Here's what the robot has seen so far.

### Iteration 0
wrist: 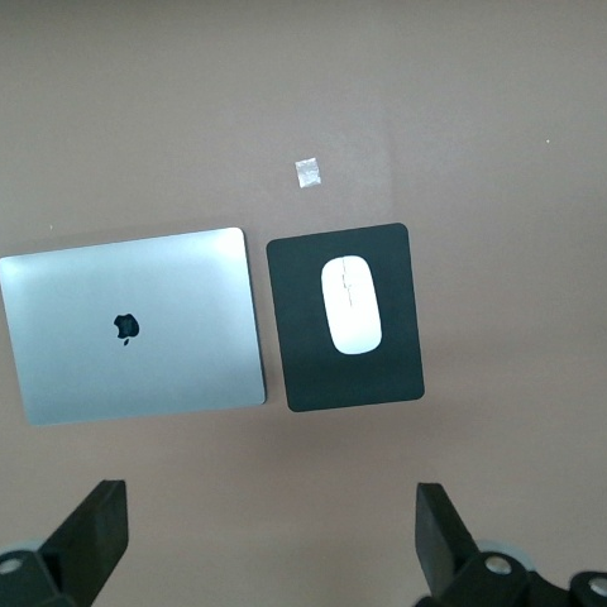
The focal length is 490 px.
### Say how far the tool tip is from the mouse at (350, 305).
About 41.9 centimetres


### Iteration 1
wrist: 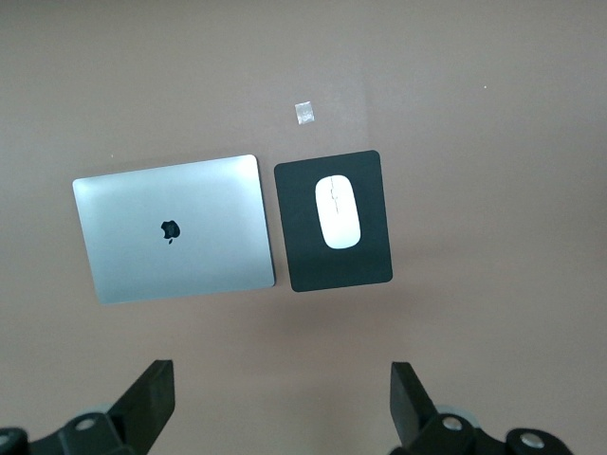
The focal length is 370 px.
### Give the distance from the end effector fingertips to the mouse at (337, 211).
About 42.6 centimetres

